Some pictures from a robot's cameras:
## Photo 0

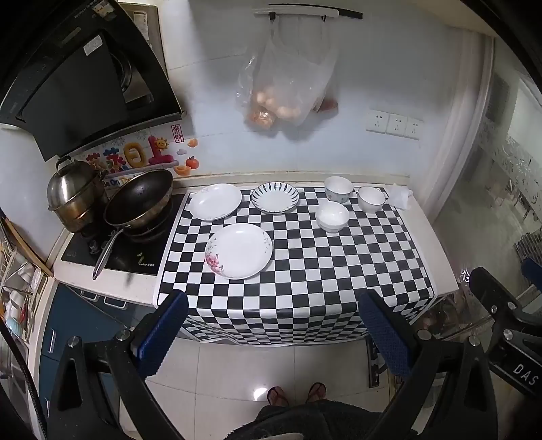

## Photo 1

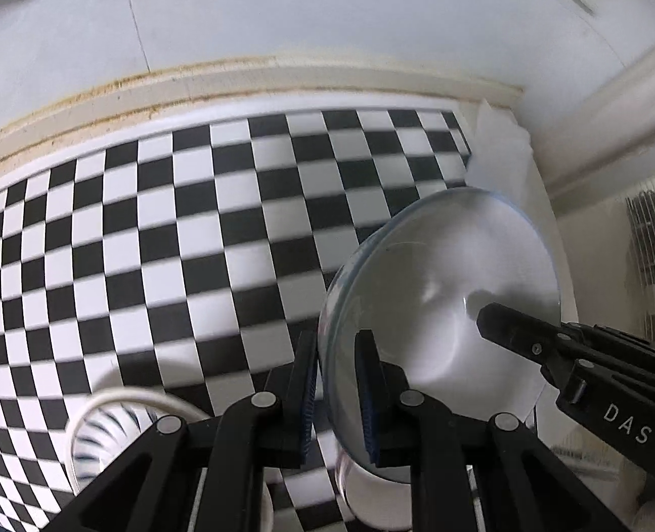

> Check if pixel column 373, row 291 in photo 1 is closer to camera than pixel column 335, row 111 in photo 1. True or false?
true
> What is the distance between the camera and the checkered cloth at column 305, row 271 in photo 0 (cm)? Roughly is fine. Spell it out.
fifty-five centimetres
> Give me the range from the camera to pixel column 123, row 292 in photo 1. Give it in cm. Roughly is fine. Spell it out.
twenty-four centimetres
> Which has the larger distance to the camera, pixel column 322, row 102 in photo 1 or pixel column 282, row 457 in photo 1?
pixel column 322, row 102 in photo 1
